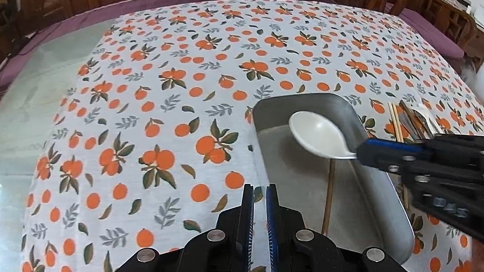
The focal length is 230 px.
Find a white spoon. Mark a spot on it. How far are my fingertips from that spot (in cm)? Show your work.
Where the fingertips would meet: at (260, 194), depth ≈ 13.1 cm
White spoon: at (315, 132), depth ≈ 20.8 cm
Ahead = object depth - fingertip depth = 20.8 - 13.1 = 7.7 cm
Right of the fingertips ≈ 5.1 cm
Down from the fingertips ≈ -3.7 cm
Total distance = sqrt(ahead^2 + right^2 + down^2) = sqrt(7.7^2 + 5.1^2 + (-3.7)^2) = 9.9 cm
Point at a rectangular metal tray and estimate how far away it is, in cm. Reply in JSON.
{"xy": [368, 216], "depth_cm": 22.8}
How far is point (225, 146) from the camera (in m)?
0.274
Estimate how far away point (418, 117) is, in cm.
33.4
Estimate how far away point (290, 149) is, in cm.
27.5
